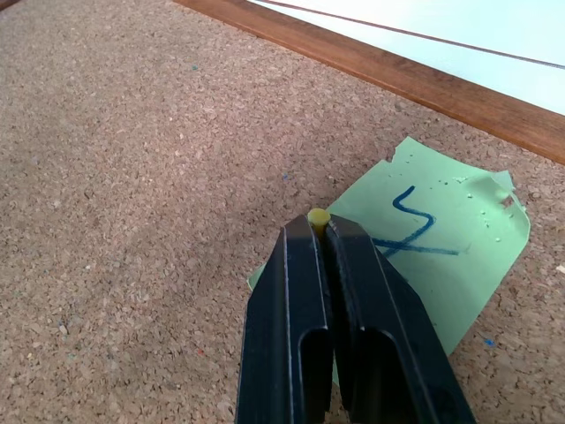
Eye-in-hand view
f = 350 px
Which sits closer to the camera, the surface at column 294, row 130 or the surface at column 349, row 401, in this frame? the surface at column 349, row 401
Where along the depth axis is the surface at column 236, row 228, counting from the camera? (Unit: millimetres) 113 mm
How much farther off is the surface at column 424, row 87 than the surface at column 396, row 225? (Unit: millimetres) 27 mm
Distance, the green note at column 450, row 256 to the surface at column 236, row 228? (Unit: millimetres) 65 mm
